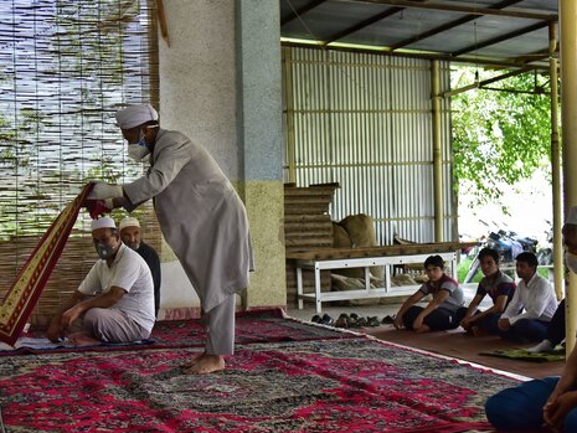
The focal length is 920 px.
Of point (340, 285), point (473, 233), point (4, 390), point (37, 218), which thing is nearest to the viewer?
point (4, 390)

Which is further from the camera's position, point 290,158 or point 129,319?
point 290,158

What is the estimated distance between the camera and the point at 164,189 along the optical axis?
5.35 meters

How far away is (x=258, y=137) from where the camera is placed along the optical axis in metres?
8.83

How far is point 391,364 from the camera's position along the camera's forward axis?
5.55 metres

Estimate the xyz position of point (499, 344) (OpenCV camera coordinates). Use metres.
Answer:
(1.63, 0.99, 7.11)

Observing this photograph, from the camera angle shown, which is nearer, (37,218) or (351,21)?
(37,218)

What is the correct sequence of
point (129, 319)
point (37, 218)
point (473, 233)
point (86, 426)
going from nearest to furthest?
1. point (86, 426)
2. point (129, 319)
3. point (37, 218)
4. point (473, 233)

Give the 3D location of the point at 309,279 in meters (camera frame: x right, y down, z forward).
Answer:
(0.26, 0.78, 11.38)

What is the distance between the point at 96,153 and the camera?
8.44 meters

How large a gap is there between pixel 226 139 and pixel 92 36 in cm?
157

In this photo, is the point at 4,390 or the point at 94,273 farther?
the point at 94,273

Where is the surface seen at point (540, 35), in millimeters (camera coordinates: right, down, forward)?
(3861, -2775, 14223)

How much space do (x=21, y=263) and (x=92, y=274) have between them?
5.85 ft

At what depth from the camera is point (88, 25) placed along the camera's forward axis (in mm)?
8418

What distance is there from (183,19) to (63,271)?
264 cm

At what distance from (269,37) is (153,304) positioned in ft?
11.0

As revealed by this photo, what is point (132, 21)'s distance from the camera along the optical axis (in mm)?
8564

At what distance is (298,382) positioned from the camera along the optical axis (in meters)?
4.91

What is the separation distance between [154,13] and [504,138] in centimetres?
1231

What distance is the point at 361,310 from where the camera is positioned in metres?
10.7

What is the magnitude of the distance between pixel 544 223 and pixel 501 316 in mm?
14745

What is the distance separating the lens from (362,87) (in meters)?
15.6
